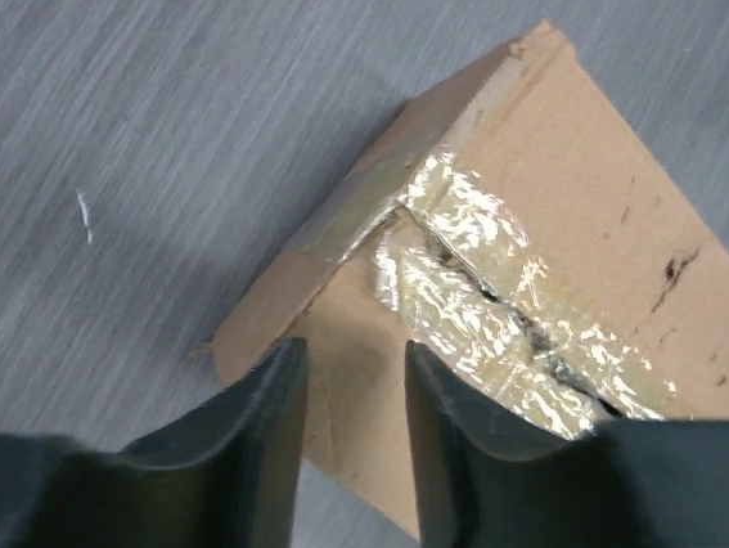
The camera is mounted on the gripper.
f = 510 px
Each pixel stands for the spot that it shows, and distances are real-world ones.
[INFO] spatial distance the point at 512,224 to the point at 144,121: 166 mm
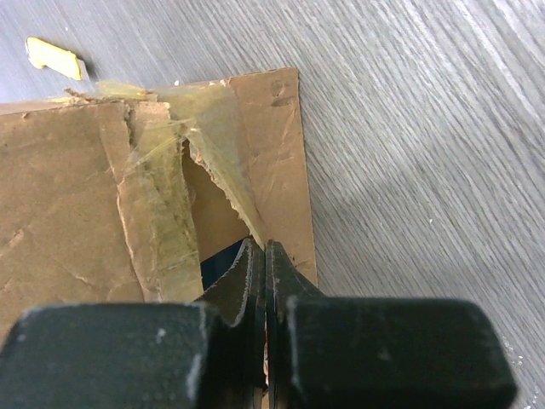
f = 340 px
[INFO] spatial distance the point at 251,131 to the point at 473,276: 124 mm
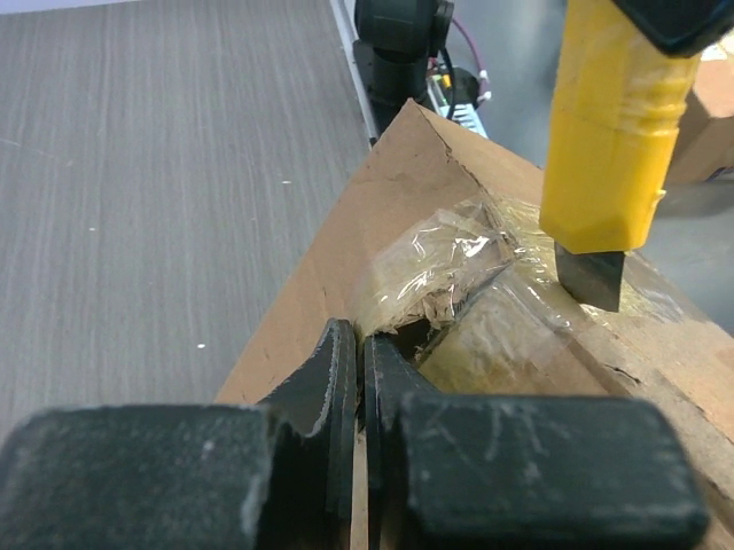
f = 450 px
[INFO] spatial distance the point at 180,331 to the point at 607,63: 386 mm
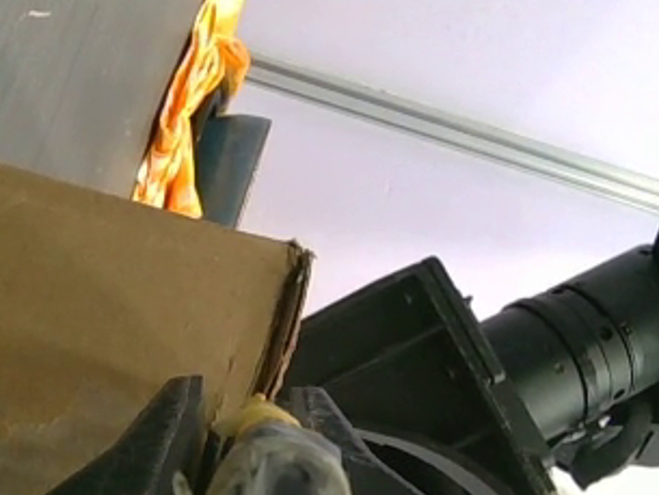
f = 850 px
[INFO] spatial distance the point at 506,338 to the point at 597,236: 743 mm
